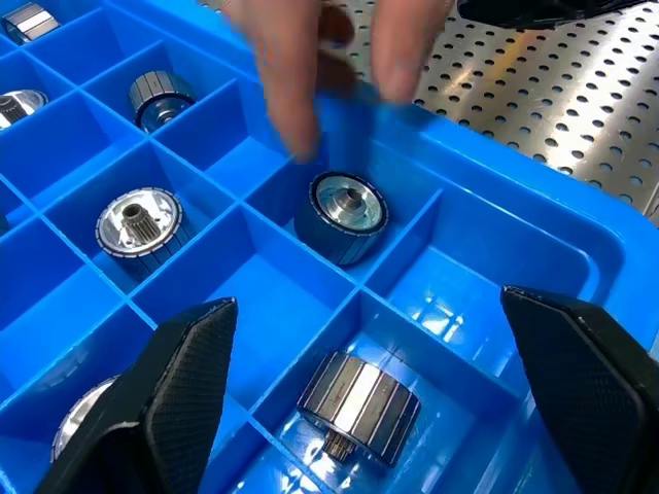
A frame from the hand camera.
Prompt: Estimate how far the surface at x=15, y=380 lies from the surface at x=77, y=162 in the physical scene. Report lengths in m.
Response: 0.110 m

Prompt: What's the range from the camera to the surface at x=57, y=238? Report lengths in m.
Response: 0.162 m

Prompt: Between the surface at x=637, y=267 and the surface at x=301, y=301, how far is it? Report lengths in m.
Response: 0.116 m

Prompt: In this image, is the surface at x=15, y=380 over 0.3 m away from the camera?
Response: no

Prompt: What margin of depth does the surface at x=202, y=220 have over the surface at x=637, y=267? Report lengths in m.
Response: 0.071 m

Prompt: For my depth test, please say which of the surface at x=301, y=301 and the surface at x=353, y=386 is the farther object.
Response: the surface at x=301, y=301

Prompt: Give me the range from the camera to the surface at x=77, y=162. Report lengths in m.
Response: 0.209 m

